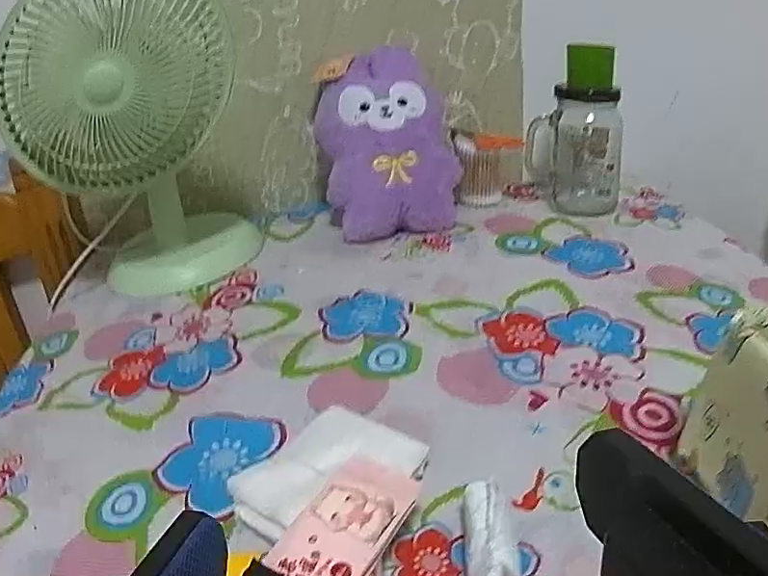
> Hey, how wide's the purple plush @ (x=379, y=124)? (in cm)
About 12.2cm, judging by the image.
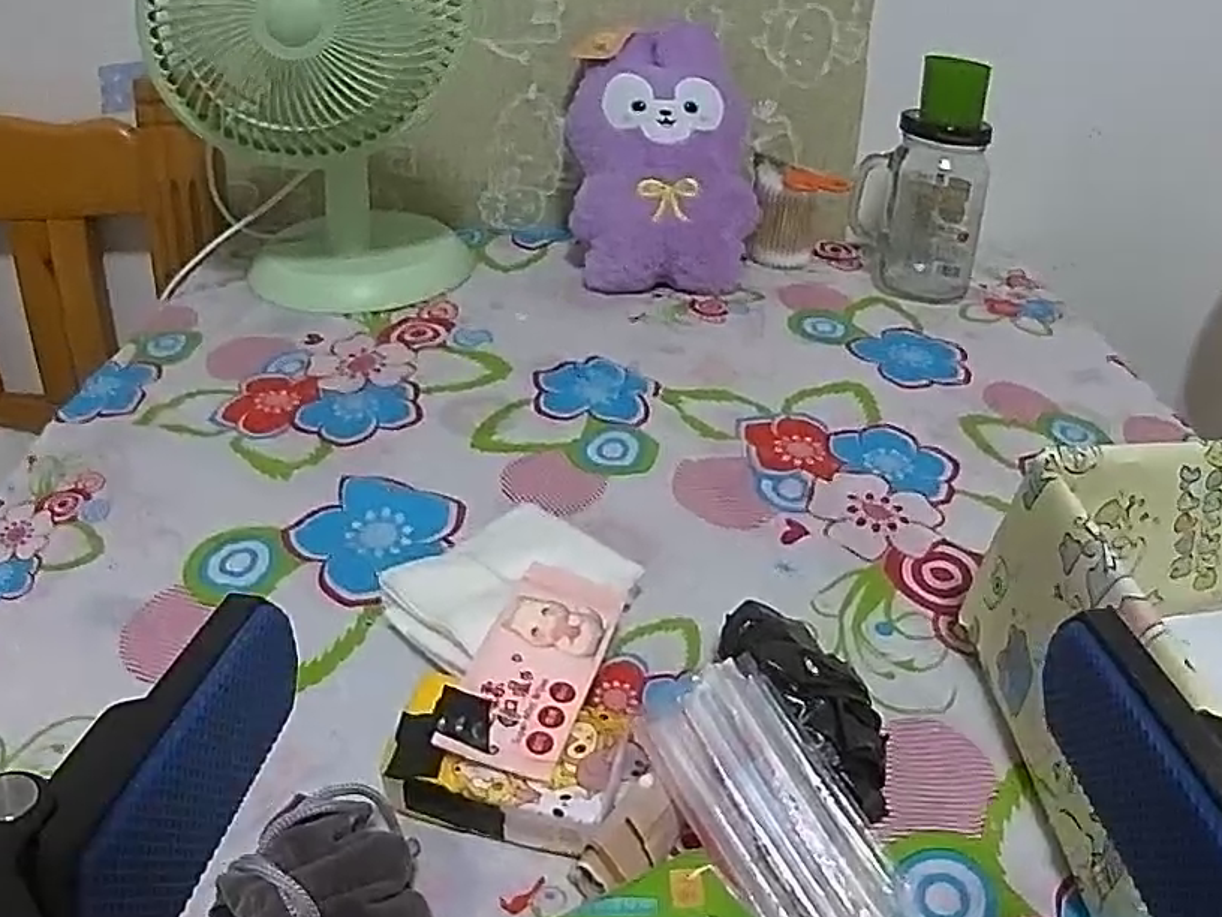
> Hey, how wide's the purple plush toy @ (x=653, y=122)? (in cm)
About 12.6cm, judging by the image.
